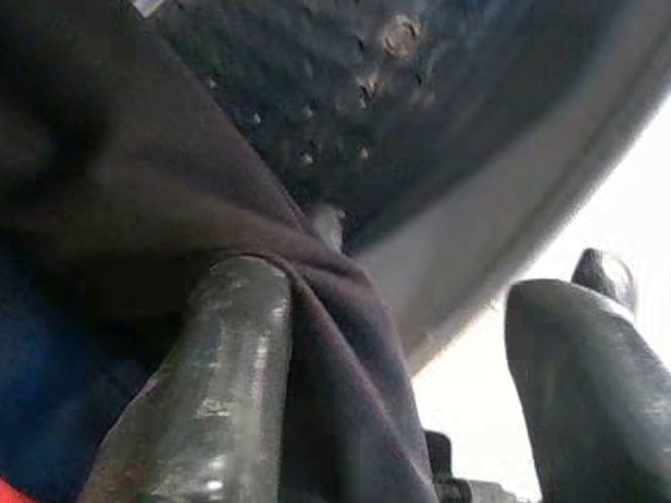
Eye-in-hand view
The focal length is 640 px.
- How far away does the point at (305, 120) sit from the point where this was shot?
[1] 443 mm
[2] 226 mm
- [1]
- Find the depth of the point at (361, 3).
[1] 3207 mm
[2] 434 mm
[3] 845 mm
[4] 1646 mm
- [2]
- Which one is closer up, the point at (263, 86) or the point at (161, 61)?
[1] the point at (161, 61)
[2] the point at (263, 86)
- [1]
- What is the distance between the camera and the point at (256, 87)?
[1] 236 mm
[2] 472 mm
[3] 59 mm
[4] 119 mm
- [2]
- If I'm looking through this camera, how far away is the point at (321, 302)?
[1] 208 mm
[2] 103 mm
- [2]
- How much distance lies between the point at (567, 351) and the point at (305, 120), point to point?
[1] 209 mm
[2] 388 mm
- [2]
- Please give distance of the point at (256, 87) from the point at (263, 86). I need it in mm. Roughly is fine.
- 7 mm
